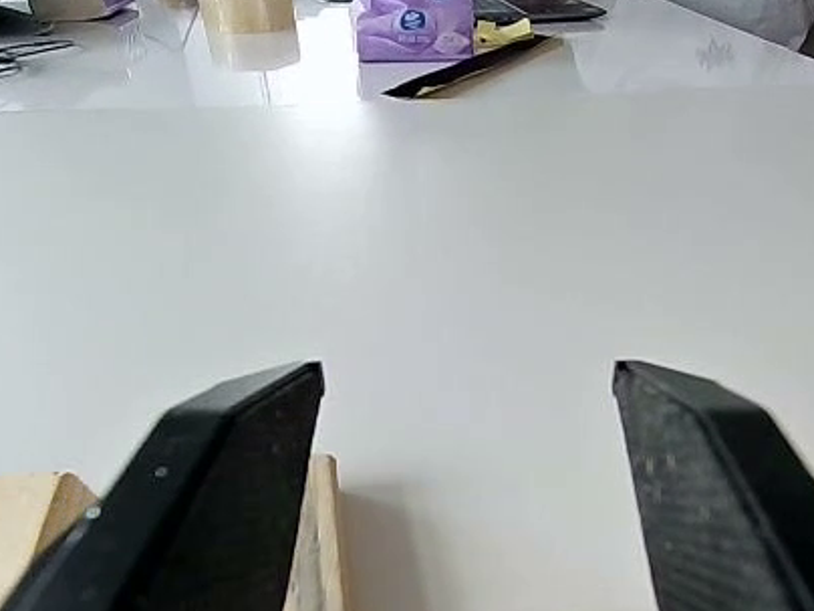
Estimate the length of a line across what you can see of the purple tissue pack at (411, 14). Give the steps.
True size ≈ 11.6 cm
Edge pixels: (351, 14), (474, 14)
Size in pixels = 474 − 351 = 123 px
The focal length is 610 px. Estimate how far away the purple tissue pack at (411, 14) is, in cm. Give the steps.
Distance = focal length × true size / size in pixels = 610 × 11.6 / 123 = 57.5 cm
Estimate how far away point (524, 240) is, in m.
0.30
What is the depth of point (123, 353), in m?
0.23
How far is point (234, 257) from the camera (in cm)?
29.2
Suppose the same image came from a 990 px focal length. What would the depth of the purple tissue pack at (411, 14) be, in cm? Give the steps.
Distance = focal length × true size / size in pixels = 990 × 11.6 / 123 = 93.4 cm
